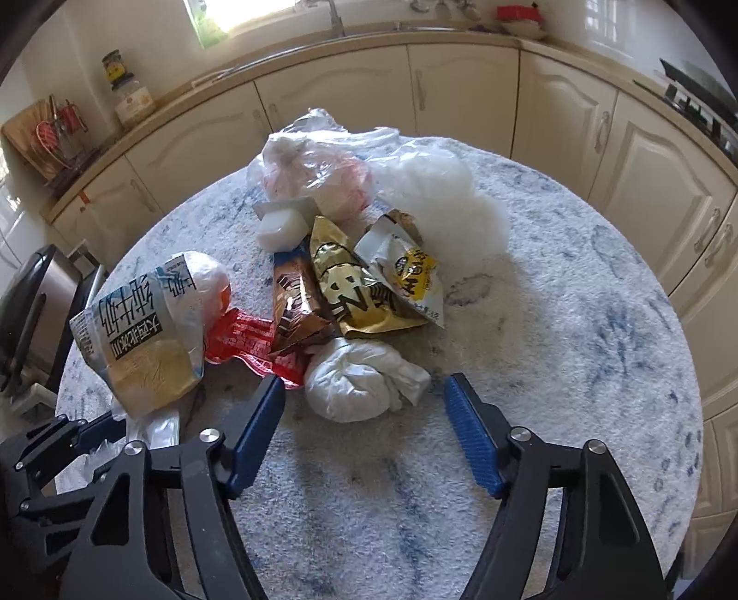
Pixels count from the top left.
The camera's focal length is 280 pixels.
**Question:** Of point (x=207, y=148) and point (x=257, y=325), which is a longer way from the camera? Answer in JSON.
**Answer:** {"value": "point (x=207, y=148)"}

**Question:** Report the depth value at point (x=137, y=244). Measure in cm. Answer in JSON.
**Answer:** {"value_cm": 24.9}

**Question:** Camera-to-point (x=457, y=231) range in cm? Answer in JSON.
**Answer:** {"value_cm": 13.3}

